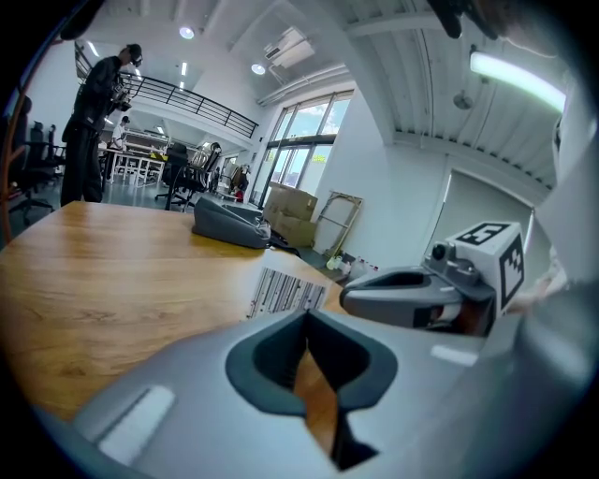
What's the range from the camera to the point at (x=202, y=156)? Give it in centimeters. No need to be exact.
122 centimeters
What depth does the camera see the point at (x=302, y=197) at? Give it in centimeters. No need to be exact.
231 centimeters
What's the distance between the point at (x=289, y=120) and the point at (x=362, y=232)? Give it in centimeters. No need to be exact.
483 centimeters
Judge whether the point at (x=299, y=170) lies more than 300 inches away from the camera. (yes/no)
no
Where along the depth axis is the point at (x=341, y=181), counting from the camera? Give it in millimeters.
2682 millimeters
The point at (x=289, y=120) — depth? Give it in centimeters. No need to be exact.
421 centimeters
